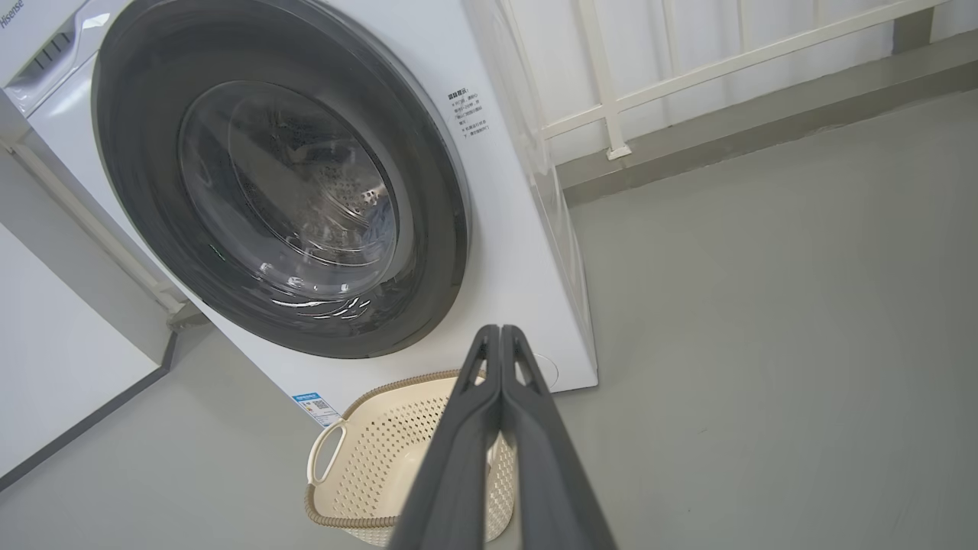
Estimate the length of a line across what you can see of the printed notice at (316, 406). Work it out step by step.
Actual size ≈ 8.3 cm
Edges: (303, 394), (333, 422)
Size in the image = √((333 − 303)² + (422 − 394)²) = 41 px
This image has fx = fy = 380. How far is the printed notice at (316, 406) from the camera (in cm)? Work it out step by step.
Distance = focal length × actual size / size in the image = 380 × 8.3 / 41 = 76.9 cm
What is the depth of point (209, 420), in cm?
99.2
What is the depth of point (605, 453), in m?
0.50
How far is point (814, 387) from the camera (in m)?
0.46
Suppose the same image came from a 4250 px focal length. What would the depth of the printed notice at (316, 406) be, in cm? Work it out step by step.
Distance = focal length × actual size / size in the image = 4250 × 8.3 / 41 = 860.4 cm
